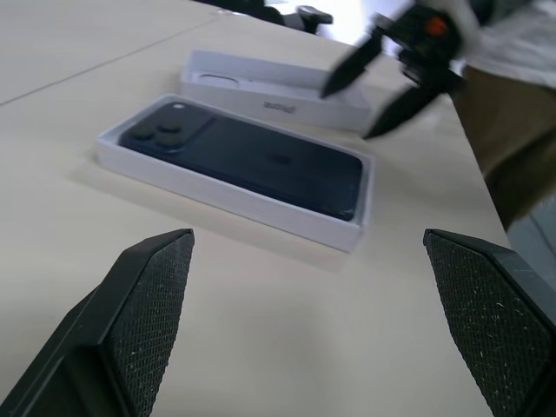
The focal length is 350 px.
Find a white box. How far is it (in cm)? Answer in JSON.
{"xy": [339, 234], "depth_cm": 19.8}
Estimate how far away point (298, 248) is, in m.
0.199
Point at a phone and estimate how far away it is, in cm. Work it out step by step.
Pixel: (282, 167)
Edge pixels: (142, 120), (359, 192)
Size in the image = sqrt((359 - 142)**2 + (192 - 120)**2) = 229 px
Real size ~ 15.0 cm
Distance from the camera = focal length * real size / size in the image = 350 * 15.0 / 229 = 22.9 cm
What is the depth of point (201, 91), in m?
0.310
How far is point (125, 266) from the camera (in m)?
0.071
